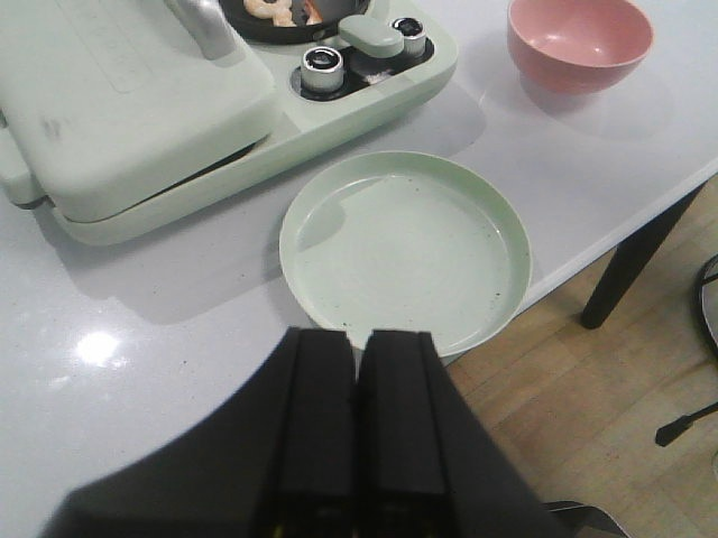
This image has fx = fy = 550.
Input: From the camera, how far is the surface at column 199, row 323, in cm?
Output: 38.3 cm
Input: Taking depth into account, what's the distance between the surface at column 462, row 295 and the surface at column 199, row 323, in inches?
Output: 7.4 in
